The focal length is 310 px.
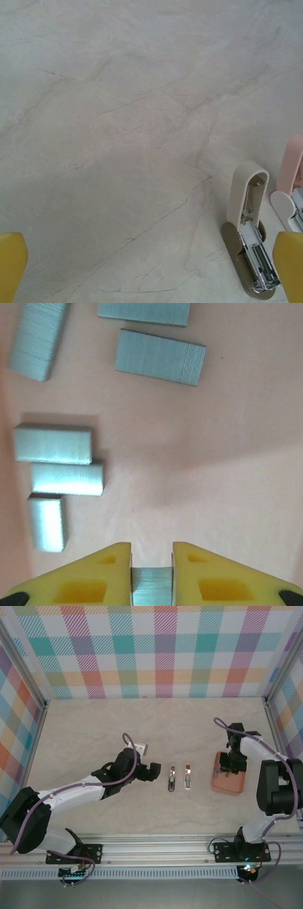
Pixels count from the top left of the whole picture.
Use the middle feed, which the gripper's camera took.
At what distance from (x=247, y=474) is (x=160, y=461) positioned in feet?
0.111

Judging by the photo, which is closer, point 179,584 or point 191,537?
point 179,584

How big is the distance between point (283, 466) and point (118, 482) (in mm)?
63

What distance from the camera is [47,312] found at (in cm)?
9.1

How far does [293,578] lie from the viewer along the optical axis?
14.1cm

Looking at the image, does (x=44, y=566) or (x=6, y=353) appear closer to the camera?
(x=6, y=353)

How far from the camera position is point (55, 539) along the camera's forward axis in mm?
124

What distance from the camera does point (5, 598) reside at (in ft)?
0.204

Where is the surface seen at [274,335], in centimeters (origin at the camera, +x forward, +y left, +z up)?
(9.7, -3.9, 3.8)

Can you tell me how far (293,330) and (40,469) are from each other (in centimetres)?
9.8

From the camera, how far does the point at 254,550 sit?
13.3cm

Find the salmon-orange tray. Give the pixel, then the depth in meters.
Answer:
(267, 435), 0.111 meters

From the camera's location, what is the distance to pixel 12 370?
0.100 meters

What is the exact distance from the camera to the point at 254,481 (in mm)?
119

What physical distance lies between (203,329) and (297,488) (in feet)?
0.232

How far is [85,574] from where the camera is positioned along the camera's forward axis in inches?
2.83

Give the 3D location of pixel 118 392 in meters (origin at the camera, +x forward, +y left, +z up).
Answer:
(0.104, 0.011, 0.021)

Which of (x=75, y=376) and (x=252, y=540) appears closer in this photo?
(x=75, y=376)
